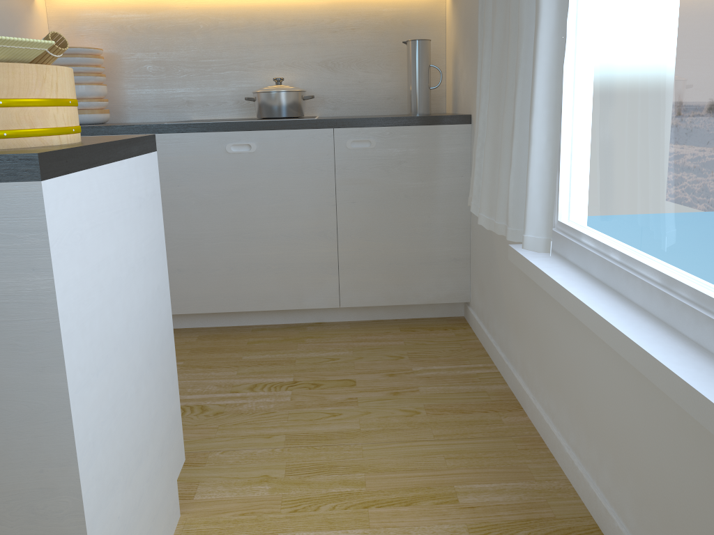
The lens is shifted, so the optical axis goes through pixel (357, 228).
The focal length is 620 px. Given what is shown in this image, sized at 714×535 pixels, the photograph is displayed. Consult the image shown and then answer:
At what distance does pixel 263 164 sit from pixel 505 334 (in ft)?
4.05

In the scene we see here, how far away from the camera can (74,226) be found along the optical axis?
0.98 meters

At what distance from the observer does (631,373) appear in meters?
1.30

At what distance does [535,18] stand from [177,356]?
1894mm

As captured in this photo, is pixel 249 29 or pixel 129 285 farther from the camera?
pixel 249 29

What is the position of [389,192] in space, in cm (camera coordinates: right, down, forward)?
(14, -16, 272)

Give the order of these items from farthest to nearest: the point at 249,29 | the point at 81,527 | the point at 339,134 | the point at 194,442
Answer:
the point at 249,29
the point at 339,134
the point at 194,442
the point at 81,527

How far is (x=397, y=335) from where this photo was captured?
273 cm

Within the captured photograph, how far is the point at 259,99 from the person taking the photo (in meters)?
2.95

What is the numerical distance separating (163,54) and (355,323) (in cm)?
167

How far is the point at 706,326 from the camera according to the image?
3.70 feet

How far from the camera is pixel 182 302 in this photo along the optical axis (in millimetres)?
2780

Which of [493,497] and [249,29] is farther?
[249,29]

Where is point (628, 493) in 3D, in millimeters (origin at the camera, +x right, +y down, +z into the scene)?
(586, 572, 1330)

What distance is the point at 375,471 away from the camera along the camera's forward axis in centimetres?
172

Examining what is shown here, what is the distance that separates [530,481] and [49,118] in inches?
57.0

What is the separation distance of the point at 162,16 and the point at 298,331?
5.62 feet

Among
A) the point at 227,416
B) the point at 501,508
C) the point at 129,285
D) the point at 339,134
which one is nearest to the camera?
the point at 129,285

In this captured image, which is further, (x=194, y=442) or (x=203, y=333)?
(x=203, y=333)

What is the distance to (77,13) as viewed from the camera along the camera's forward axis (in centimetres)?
308

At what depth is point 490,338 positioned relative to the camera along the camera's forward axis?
8.08 ft

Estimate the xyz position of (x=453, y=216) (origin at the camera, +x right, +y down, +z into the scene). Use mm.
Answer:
(432, -52, 2759)

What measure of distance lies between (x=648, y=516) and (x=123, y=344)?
3.61 ft
